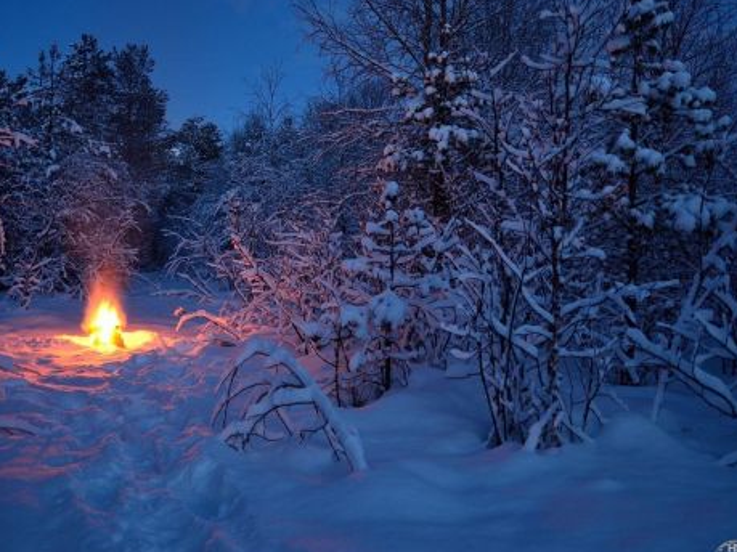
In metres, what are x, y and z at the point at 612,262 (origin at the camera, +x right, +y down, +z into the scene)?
(3.24, -0.19, 7.37)

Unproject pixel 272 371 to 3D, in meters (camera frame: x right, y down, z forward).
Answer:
(-1.23, 1.21, 6.81)

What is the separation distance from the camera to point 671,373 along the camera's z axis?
3.59 m

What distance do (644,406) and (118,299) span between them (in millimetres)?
14351

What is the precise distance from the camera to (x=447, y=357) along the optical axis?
608 cm

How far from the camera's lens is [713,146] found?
18.7 ft

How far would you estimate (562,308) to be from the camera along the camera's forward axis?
12.1 feet

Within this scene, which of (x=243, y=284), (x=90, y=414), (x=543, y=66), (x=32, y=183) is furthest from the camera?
(x=32, y=183)

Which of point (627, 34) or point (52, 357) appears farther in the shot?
point (52, 357)

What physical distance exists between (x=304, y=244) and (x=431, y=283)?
2.81m

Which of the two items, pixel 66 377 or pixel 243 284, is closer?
pixel 66 377

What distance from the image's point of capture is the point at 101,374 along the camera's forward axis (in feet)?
22.7

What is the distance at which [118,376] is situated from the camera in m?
6.92

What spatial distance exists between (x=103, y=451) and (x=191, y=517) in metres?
1.38

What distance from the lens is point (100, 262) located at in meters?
17.9

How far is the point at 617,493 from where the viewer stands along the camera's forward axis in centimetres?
280

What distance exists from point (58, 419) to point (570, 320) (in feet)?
14.8

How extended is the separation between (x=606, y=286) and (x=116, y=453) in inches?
233

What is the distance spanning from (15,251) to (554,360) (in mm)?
19487

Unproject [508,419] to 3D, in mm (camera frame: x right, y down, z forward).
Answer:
(994, 1027, 3937)

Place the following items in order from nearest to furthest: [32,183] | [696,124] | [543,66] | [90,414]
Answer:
1. [543,66]
2. [90,414]
3. [696,124]
4. [32,183]

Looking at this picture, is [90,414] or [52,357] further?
[52,357]

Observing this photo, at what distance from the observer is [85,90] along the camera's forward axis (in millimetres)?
25333
